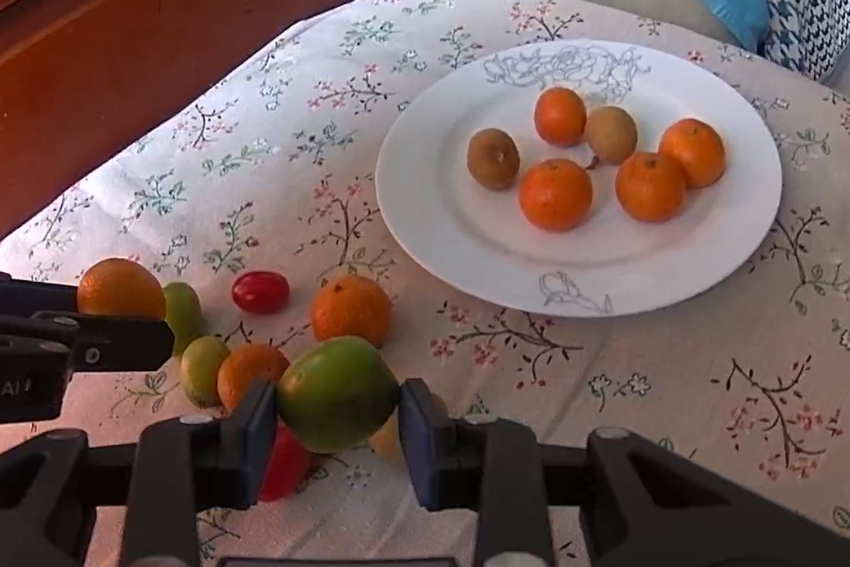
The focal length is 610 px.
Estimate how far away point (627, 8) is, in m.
0.364
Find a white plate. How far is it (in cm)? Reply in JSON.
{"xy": [618, 265], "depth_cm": 23.0}
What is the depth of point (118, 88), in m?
0.417
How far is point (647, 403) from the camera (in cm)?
19.6
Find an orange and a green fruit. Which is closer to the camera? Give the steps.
Orange: at (554, 196), depth ≈ 24.5 cm
Green fruit: at (336, 395), depth ≈ 13.3 cm
Comparison: 13.3 < 24.5
Answer: green fruit
